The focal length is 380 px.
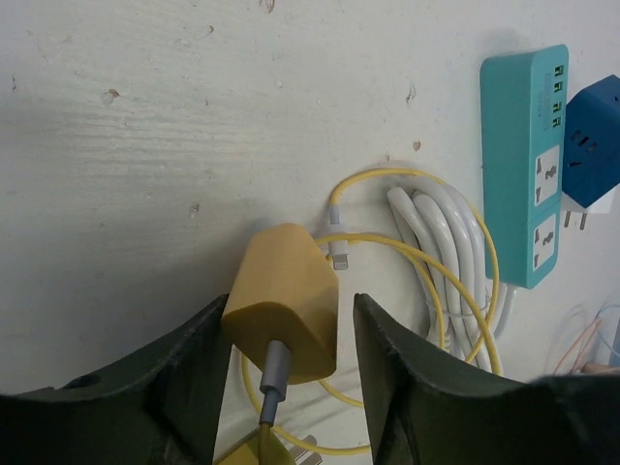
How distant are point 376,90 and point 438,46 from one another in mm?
53

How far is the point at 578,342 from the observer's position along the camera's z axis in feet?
1.523

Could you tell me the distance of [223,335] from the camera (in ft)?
0.400

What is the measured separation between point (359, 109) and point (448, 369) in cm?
13.4

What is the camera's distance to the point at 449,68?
0.694 feet

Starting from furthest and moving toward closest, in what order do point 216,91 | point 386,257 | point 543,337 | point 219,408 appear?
1. point 543,337
2. point 386,257
3. point 216,91
4. point 219,408

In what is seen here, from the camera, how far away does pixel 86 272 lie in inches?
4.83

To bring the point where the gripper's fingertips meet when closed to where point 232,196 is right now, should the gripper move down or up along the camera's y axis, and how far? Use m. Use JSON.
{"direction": "up", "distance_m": 0.040}

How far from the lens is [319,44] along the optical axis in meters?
0.158

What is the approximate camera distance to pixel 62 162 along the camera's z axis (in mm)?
113

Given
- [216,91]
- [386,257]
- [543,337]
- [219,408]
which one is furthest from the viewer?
[543,337]

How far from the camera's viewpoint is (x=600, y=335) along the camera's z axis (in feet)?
1.690

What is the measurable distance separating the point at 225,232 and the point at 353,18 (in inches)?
4.29

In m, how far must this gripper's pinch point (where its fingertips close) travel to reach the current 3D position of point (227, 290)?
0.029

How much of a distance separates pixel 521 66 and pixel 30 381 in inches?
10.57

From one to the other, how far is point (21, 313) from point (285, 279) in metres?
0.081

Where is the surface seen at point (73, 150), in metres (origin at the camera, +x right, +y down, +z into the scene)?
(-0.074, -0.026, 0.114)

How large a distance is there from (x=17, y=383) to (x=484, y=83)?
0.266m

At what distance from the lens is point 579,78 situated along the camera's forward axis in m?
0.317

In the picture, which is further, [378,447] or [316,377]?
[316,377]

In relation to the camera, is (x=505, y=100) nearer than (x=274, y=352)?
No

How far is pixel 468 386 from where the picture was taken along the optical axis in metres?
0.063

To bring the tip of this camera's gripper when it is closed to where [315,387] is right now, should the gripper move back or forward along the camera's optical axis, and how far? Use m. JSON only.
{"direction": "forward", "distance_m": 0.050}

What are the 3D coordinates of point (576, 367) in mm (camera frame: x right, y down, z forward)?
(333, 169, 477)

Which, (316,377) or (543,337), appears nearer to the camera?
(316,377)

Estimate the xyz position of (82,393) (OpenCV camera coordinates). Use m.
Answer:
(-0.038, 0.025, 0.060)

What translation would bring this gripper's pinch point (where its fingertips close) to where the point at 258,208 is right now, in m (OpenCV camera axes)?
(-0.016, -0.035, 0.008)
